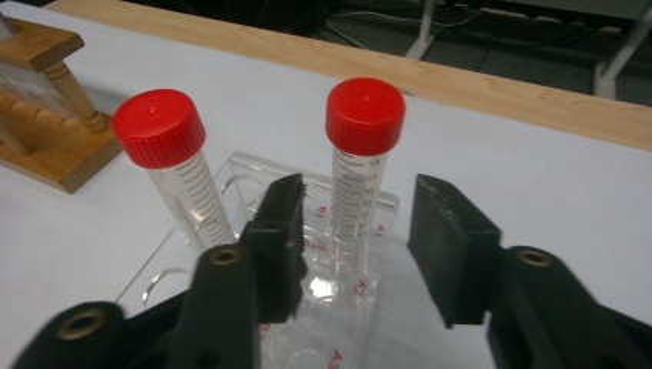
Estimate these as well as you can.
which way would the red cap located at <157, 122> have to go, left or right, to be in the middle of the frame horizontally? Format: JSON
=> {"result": "right"}
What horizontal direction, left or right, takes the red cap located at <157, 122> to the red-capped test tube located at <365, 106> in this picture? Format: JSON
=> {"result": "right"}
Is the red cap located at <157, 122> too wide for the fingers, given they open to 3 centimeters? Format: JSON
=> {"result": false}
